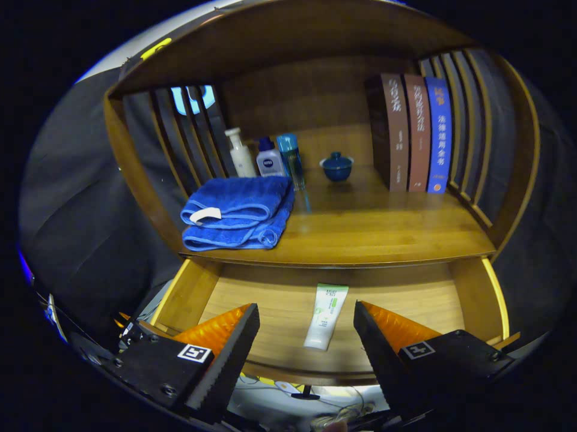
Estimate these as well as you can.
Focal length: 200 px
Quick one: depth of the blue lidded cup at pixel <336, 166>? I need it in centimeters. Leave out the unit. 38.2
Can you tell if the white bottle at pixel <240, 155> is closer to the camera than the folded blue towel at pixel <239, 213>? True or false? False.
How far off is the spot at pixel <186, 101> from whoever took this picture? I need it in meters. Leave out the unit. 0.314
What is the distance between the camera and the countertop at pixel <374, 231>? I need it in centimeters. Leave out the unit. 26.4
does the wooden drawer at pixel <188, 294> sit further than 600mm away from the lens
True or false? False.
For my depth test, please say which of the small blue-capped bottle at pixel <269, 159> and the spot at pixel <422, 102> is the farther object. small blue-capped bottle at pixel <269, 159>
